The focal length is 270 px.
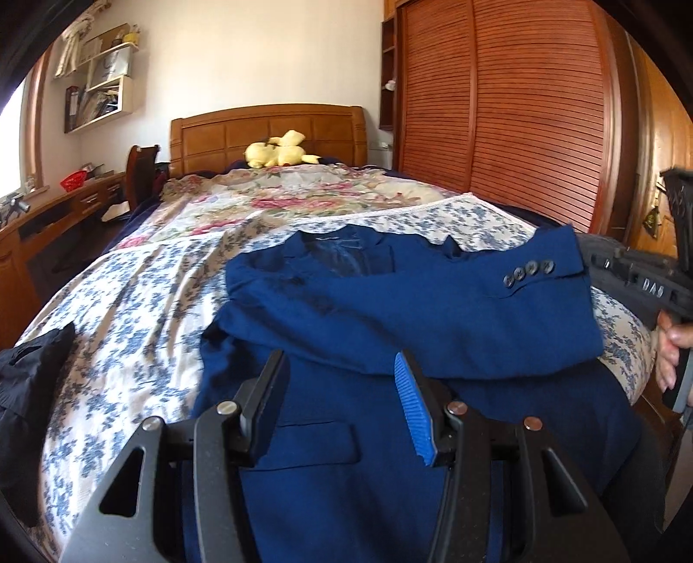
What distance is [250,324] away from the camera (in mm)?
311

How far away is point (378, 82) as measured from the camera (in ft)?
5.515

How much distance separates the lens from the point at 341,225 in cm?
72.5

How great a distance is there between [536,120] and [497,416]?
106.6cm

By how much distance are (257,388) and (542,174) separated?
1.110 meters

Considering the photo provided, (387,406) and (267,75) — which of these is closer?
(387,406)

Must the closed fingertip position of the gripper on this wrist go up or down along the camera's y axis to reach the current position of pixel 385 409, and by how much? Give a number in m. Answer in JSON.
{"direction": "down", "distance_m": 0.074}

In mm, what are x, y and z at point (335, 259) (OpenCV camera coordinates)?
(-17, -57, 526)

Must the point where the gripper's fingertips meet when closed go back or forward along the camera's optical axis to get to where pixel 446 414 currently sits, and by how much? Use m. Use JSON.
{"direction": "back", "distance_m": 0.057}

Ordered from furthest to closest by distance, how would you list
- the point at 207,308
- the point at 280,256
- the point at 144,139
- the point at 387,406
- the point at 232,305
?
the point at 144,139 > the point at 280,256 > the point at 207,308 > the point at 232,305 > the point at 387,406

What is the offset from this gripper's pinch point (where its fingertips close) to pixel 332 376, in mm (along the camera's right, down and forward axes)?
(-12, 54, 127)

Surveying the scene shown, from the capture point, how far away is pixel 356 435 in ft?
0.647

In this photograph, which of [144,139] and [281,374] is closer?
[281,374]

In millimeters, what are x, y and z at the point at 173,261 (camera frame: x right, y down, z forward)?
(-390, -60, 516)

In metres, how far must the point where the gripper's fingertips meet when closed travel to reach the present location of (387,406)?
0.123

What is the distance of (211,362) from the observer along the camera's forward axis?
0.262 metres

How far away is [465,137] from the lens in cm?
105.3

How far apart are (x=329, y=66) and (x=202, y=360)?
7.090ft

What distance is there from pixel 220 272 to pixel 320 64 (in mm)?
1938

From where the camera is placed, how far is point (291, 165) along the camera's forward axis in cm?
153.2

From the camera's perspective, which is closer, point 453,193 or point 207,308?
point 207,308

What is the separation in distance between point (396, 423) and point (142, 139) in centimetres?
221.6

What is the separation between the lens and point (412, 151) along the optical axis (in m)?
1.508

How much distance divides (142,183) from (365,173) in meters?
1.298

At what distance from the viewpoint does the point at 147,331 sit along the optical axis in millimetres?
314

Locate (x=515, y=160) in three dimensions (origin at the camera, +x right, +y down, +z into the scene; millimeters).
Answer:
(694, -520, 827)

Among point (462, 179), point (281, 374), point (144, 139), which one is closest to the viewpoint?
point (281, 374)
